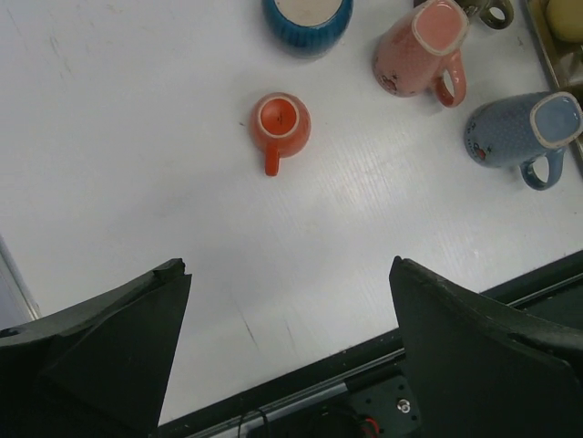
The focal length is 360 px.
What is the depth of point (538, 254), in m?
0.39
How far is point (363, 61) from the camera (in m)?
0.37
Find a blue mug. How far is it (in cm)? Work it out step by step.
Position in the image: (308, 26)
Opposite edges: (270, 28), (345, 28)
Size in the image = 345 - 270 = 75 px
Physical size ≈ 6.9 cm
Depth = focal length × physical size / size in the image = 360 × 6.9 / 75 = 33.1 cm
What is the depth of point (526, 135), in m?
0.30
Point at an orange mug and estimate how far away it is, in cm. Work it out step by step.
Position in the image: (280, 125)
Opposite edges: (268, 94), (292, 156)
Size in the image = √((292 - 268)² + (156 - 94)²) = 66 px
Physical size ≈ 6.5 cm
Depth = focal length × physical size / size in the image = 360 × 6.5 / 66 = 35.5 cm
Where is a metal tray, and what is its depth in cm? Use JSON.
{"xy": [563, 57], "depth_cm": 36.4}
